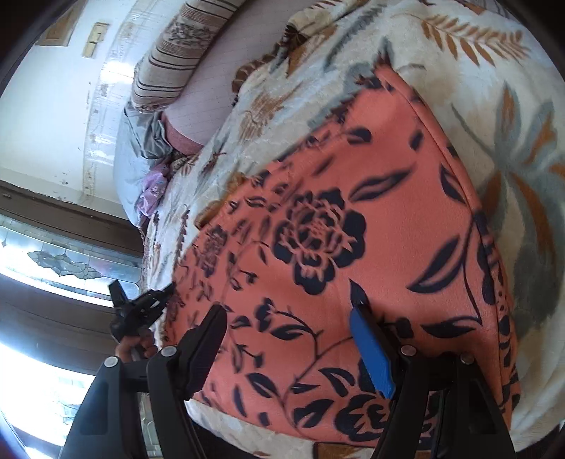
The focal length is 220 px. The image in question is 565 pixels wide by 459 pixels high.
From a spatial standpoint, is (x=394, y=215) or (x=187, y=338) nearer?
(x=187, y=338)

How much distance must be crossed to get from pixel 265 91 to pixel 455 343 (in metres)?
0.477

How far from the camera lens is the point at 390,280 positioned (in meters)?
0.100

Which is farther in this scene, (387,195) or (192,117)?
(192,117)

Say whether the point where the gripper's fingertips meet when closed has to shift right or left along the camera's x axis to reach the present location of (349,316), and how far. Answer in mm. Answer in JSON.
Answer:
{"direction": "right", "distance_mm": 34}

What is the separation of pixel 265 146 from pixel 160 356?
0.940 feet

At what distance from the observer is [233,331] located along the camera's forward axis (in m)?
0.187

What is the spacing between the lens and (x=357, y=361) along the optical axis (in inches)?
4.02

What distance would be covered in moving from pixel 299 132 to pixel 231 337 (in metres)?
0.237

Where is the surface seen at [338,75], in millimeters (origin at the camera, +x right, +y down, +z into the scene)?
(66, -222, 207)

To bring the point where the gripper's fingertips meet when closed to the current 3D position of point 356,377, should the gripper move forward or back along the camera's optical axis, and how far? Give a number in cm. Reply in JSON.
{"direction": "back", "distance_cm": 3.1}

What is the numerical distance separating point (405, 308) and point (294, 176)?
0.145 m

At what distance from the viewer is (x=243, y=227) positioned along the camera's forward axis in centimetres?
23.0

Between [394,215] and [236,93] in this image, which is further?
[236,93]

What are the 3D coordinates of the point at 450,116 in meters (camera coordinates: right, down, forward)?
(0.120, -0.096, 0.102)

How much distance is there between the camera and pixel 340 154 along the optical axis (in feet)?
0.496

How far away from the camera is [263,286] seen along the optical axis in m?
0.175

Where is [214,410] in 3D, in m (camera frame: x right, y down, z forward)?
(-0.100, 0.224, 0.227)

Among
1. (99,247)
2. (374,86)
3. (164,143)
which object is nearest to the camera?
(374,86)

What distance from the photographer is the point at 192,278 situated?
30.9 cm

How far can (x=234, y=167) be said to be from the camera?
342mm

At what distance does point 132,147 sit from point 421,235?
0.948 meters

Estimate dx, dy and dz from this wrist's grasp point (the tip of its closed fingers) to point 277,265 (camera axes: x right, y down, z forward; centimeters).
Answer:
(-0.8, -2.3, 4.0)

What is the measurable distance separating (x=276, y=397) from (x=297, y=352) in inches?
1.51

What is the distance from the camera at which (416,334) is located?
0.083m

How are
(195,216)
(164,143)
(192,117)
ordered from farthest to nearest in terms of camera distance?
(164,143)
(192,117)
(195,216)

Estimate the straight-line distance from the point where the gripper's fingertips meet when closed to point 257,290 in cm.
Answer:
5.5
